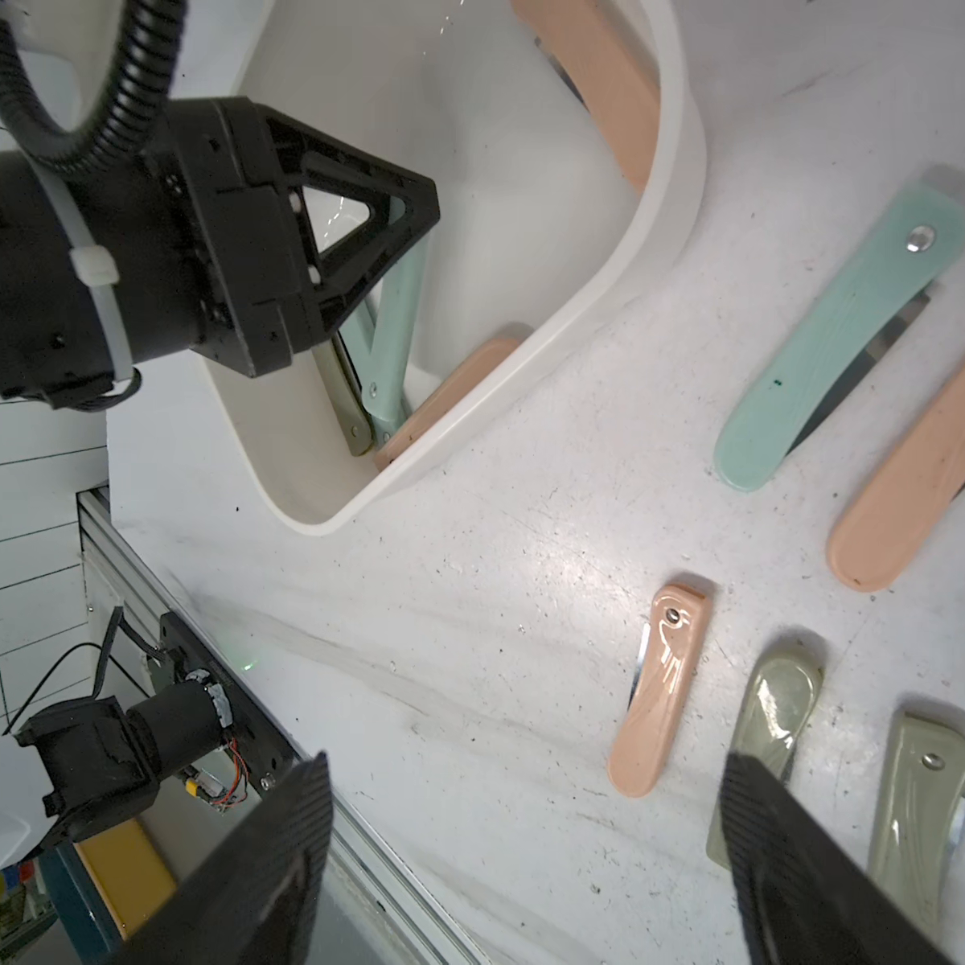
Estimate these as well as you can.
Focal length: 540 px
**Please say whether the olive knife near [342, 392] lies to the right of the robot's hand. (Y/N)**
N

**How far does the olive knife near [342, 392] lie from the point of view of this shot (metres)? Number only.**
0.298

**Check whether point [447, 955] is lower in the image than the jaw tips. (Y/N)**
Y

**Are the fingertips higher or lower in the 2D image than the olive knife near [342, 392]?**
lower

